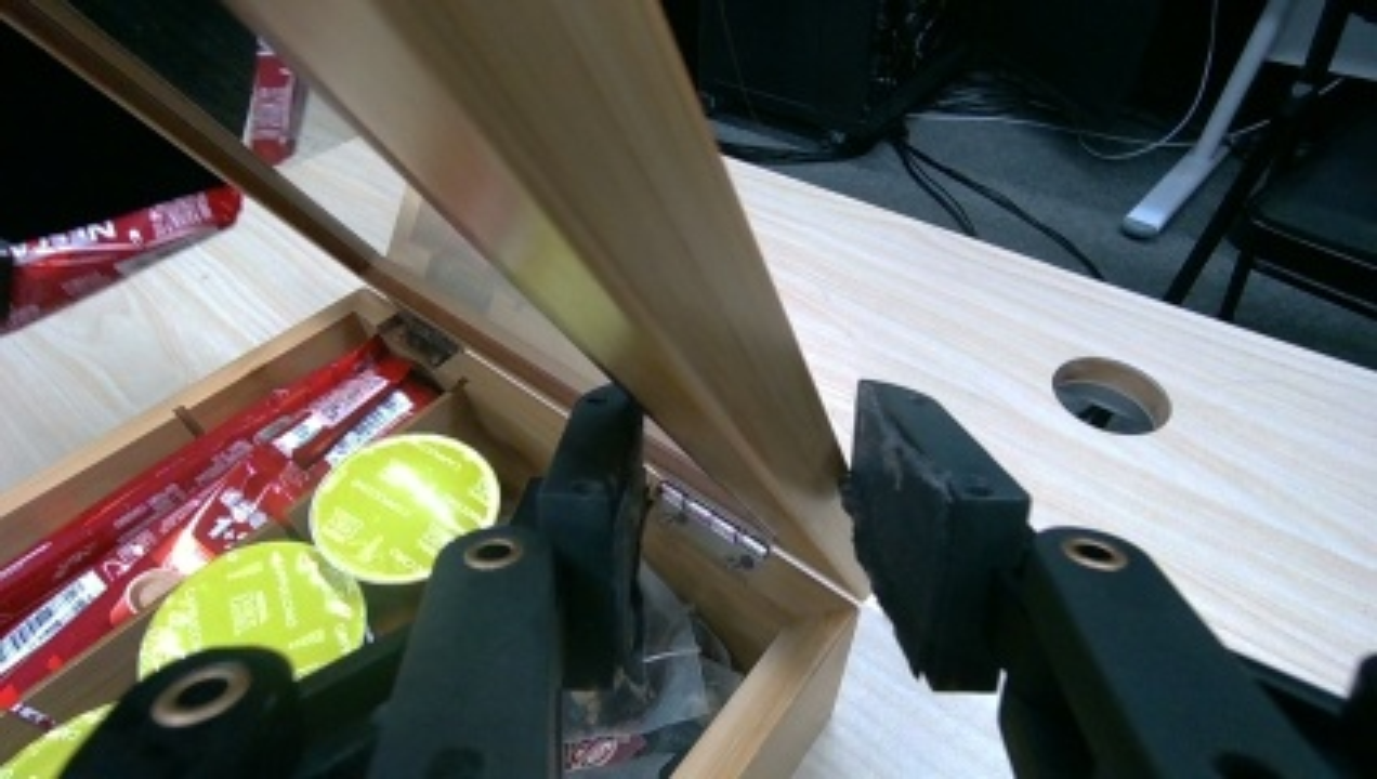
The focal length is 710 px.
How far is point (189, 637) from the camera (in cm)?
18.2
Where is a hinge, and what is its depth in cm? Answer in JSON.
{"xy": [725, 540], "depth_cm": 19.3}
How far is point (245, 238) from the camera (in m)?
0.460
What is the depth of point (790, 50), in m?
1.606
